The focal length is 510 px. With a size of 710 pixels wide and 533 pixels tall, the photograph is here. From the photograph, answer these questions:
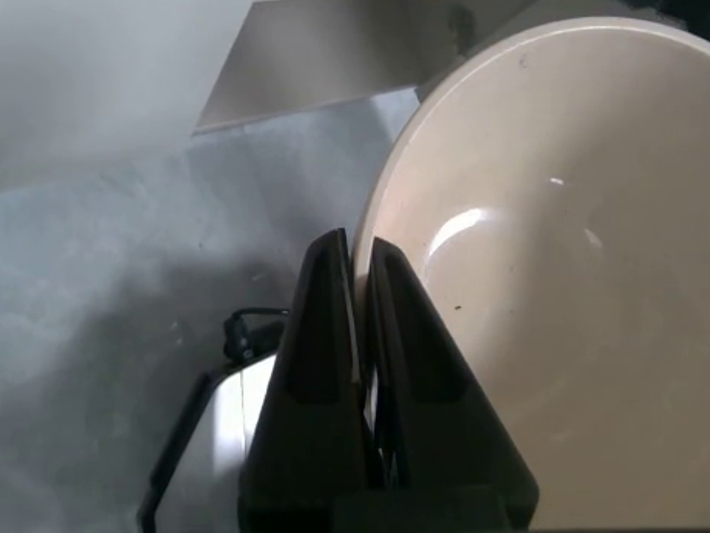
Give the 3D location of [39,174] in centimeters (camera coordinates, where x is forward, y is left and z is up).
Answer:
(51.1, 33.8, 9.8)

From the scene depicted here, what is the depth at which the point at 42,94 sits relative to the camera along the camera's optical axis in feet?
1.14

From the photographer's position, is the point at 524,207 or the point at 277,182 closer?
the point at 524,207

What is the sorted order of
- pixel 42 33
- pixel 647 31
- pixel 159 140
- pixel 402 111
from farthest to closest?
pixel 402 111, pixel 159 140, pixel 42 33, pixel 647 31

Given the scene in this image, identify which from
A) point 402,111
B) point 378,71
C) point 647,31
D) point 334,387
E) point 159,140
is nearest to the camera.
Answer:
point 334,387

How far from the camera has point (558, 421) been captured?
0.17m

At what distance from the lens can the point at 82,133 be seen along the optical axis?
0.45 meters

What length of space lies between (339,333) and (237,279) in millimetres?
687

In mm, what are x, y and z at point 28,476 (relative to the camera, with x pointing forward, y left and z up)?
(612, 426, -274)

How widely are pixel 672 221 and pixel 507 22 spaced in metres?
0.55

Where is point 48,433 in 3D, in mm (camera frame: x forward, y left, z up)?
(624, 405, -221)

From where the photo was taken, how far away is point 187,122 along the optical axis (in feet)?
1.73

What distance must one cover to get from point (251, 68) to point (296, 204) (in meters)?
0.23

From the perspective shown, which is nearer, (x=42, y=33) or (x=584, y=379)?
(x=584, y=379)

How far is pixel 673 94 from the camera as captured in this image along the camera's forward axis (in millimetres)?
145

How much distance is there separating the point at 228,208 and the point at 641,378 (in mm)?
662

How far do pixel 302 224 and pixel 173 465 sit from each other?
1.408ft

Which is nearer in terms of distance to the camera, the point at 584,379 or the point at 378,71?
the point at 584,379

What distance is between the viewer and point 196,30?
345mm

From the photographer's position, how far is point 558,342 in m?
0.18

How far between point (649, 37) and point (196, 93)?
40.7 centimetres

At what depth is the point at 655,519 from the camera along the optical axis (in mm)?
148

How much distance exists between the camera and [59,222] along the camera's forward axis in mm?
643
